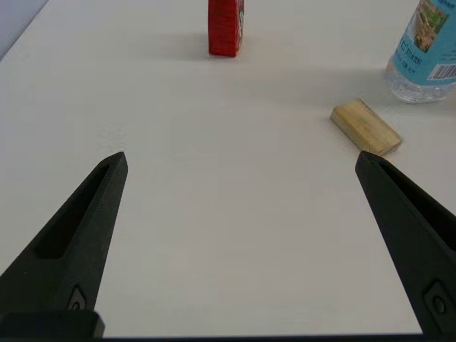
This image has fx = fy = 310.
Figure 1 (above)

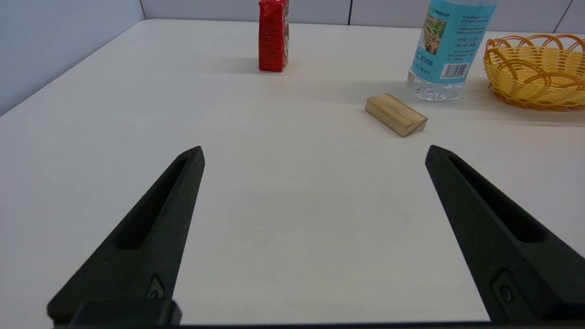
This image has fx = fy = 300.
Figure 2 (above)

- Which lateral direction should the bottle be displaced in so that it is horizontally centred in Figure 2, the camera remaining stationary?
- Left.
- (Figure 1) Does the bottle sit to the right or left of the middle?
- Right.
